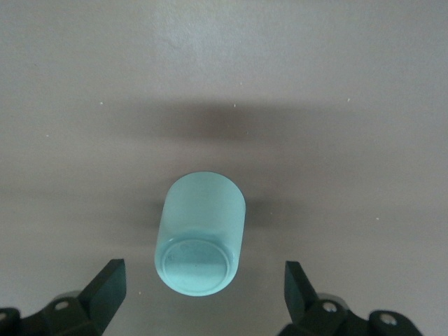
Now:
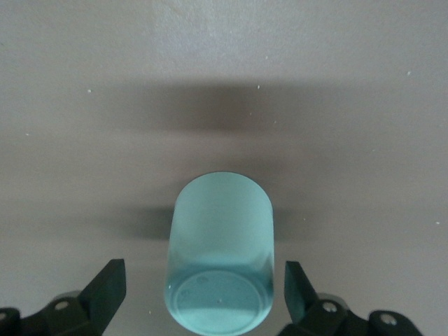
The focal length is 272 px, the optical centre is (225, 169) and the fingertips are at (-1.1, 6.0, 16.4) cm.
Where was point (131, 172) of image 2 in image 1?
[131, 170]
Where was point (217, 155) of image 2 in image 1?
[202, 158]
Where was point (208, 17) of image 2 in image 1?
[197, 51]
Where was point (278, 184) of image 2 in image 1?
[251, 183]
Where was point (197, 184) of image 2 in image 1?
[184, 181]
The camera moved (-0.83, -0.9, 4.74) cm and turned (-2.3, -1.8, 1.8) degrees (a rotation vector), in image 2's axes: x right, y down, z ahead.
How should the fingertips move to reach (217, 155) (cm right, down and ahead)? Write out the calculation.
Same point in image 1: (202, 158)
Lens distortion: small
Corrected for the turn = (202, 158) rotated by (2.3, 1.8, -1.8) degrees = (210, 148)
Parallax in x = 210 - 217 = -7 px, too small to triangulate
Depth by eye ≈ 19.3 cm
Right of the camera = (x - centre x) × depth / focal length = (217 - 225) × 19.3 / 272 = -0.6 cm
Down from the camera = (y - centre y) × depth / focal length = (155 - 169) × 19.3 / 272 = -1.0 cm
From the fingertips = (right, down, depth) - fingertips = (-0.6, -1.0, 19.3) - (-1.1, 6.0, 16.4) = (0.5, -7.0, 2.9) cm
Is that point where the fingertips would close? no
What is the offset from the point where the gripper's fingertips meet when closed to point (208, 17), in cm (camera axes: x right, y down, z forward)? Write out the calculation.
Same point in image 1: (197, 51)
Lens distortion: small
Corrected for the turn = (197, 51) rotated by (2.3, 1.8, -1.8) degrees = (201, 39)
Parallax in y = 39 - 17 = 22 px
Pixels from centre = 39 - 169 = -130 px
Depth = (focal length × move down - pixels from centre × move ahead) / parallax = (272 × (-0.9) - (-130) × 4.74) / 22 = (-244.8 - (-616.2)) / 22 = 371.4 / 22 = 16.9 cm
Right of the camera = (x - centre x) × depth / focal length = (208 - 225) × 16.9 / 272 = -1.1 cm
Down from the camera = (y - centre y) × depth / focal length = (17 - 169) × 16.9 / 272 = -9.4 cm
From the fingertips = (right, down, depth) - fingertips = (-1.1, -9.4, 16.9) - (-1.1, 6.0, 16.4) = (0.0, -15.4, 0.5) cm
Is that point where the fingertips would close? no
